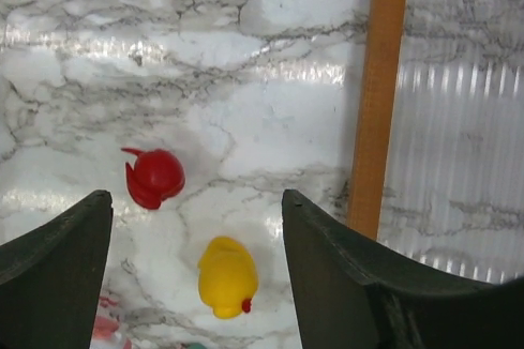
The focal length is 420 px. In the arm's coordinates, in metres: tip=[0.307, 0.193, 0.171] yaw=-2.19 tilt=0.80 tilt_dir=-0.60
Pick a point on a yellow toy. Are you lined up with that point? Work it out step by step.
Yellow toy: pixel (227, 279)
Going straight down, the gripper lands at: (208, 157)
Error right in the picture ≈ 0.012 m
Error up in the picture ≈ -0.071 m
Picture right, in the arm's axes = (cos(yaw), sin(yaw)) = (cos(-2.19), sin(-2.19)) = (-0.580, -0.814)
Picture up, in the arm's axes = (-sin(yaw), cos(yaw)) = (0.814, -0.580)
Move = error right · picture right + error up · picture up = 0.012 · (-0.580, -0.814) + (-0.071) · (0.814, -0.580) = (-0.065, 0.031) m
Goal = tip + move = (0.307, 0.193) + (-0.065, 0.031) = (0.242, 0.224) m
Distance to move = √((-0.065)² + 0.031²) = 0.072 m
Lined up (within 0.02 m)? 0.072 ≥ 0.02, so no
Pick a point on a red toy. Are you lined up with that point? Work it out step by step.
Red toy: pixel (156, 180)
Going straight down, the gripper lands at: (208, 157)
Error right in the picture ≈ -0.030 m
Error up in the picture ≈ -0.008 m
Picture right, in the arm's axes = (cos(yaw), sin(yaw)) = (cos(-2.19), sin(-2.19)) = (-0.580, -0.814)
Picture up, in the arm's axes = (-sin(yaw), cos(yaw)) = (0.814, -0.580)
Move = error right · picture right + error up · picture up = -0.030 · (-0.580, -0.814) + (-0.008) · (0.814, -0.580) = (0.011, 0.029) m
Goal = tip + move = (0.307, 0.193) + (0.011, 0.029) = (0.318, 0.222) m
Distance to move = √(0.011² + 0.029²) = 0.031 m
Lined up (within 0.02 m)? 0.031 ≥ 0.02, so no
